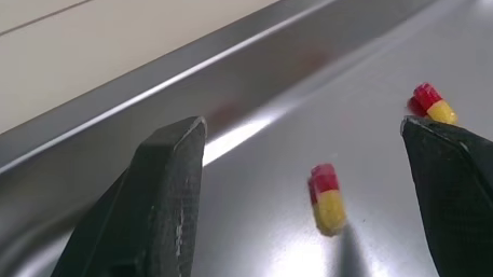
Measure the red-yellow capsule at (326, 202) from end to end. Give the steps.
Actual size ≈ 2.2 cm
Endpoints: (318, 165), (334, 234)
Apparent size = √((334 − 318)² + (234 − 165)²) = 71 px
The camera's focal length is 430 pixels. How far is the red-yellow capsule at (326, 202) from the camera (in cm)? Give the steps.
Distance = focal length × actual size ÷ apparent size = 430 × 2.2 ÷ 71 = 13.3 cm
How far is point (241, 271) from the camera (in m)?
0.114
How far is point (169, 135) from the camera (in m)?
0.088
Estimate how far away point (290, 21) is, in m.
0.142
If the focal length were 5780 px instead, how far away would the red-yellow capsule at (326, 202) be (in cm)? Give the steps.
Distance = focal length × actual size ÷ apparent size = 5780 × 2.2 ÷ 71 = 179.1 cm
